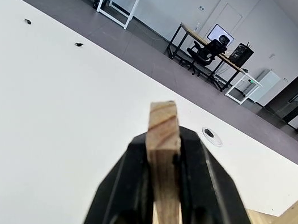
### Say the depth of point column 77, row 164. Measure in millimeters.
205 mm

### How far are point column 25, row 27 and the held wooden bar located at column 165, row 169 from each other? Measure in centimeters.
44.4 cm

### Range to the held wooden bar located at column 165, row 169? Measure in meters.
0.066 m

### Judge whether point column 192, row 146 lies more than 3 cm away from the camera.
Yep

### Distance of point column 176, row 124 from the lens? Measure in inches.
2.9 in

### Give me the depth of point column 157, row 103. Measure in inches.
3.5 in

